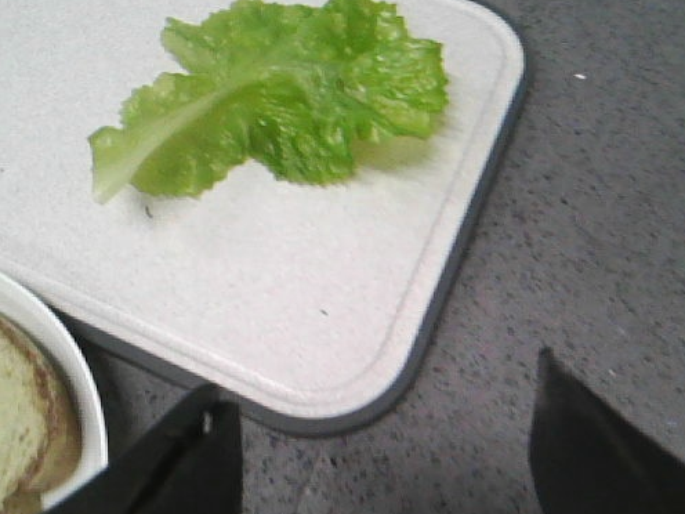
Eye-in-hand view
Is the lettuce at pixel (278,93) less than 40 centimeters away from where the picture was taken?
yes

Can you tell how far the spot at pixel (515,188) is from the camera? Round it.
It's 31 centimeters away.

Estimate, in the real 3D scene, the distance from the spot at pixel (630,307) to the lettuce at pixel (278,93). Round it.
My estimate is 18 centimeters.

